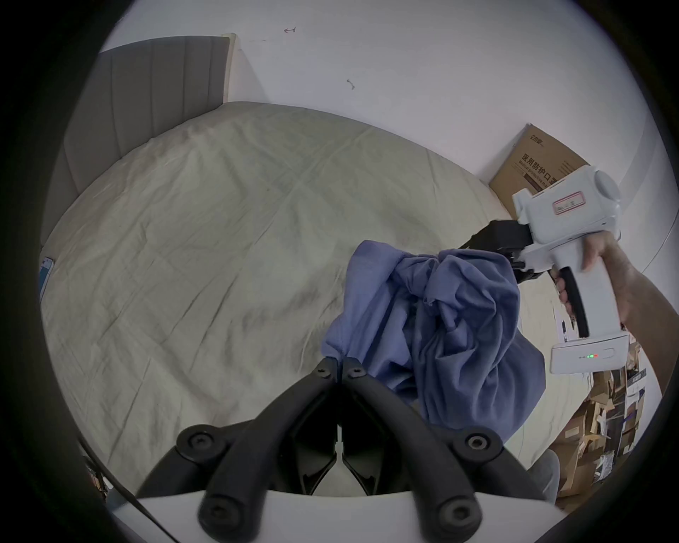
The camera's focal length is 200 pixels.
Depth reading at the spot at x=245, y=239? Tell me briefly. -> Estimated at 22.1cm.
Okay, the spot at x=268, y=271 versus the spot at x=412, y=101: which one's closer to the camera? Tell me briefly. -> The spot at x=268, y=271 is nearer.
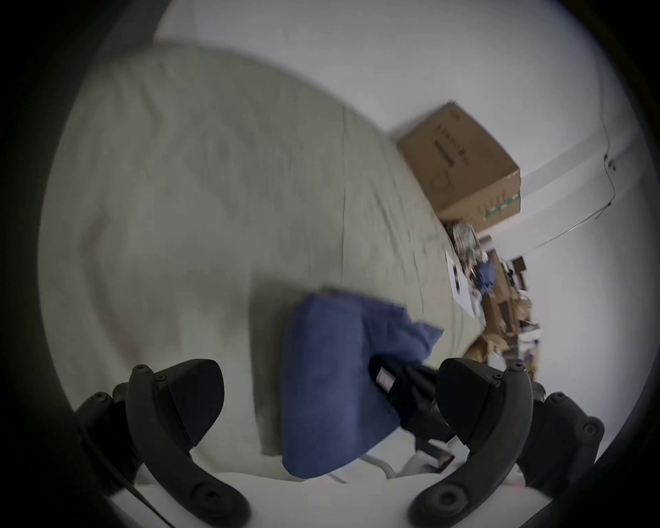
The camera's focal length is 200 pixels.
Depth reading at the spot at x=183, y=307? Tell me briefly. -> Estimated at 12.6cm.
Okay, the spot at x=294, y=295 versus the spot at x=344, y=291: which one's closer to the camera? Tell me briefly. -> The spot at x=294, y=295 is nearer.
